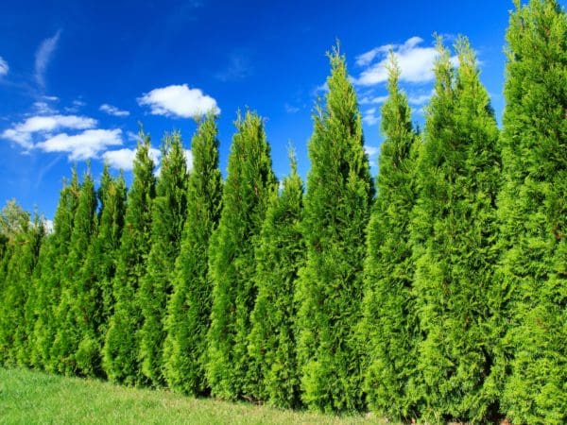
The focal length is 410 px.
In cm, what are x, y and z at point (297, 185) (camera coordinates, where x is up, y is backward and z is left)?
(47, -725, -24)

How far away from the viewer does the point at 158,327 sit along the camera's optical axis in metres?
8.45

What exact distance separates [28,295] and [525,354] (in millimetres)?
12900

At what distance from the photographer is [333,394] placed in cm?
613

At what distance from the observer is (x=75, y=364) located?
10.2 m

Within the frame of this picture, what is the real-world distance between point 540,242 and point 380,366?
2618 millimetres

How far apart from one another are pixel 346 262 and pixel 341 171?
1.49 m

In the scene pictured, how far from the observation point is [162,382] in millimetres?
8500

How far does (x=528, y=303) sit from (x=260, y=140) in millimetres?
5219

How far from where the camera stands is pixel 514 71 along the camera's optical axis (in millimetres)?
5371

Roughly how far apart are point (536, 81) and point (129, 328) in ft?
28.0

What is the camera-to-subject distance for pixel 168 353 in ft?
26.9

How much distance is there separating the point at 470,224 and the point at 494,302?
1.02 metres

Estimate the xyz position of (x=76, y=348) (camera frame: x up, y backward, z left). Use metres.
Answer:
(-3.37, -10.25, 5.13)

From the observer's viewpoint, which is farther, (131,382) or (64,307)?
(64,307)

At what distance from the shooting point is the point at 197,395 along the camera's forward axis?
310 inches

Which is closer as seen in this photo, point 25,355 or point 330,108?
point 330,108

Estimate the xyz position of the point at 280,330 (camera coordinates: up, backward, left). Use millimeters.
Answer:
(-1936, -6824, 54)

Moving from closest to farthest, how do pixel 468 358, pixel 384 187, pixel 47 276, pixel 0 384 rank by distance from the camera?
1. pixel 468 358
2. pixel 384 187
3. pixel 0 384
4. pixel 47 276

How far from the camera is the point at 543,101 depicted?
500 cm

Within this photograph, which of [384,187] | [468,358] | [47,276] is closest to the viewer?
[468,358]

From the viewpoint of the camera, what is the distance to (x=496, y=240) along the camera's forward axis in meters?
5.34

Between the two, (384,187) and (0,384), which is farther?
(0,384)
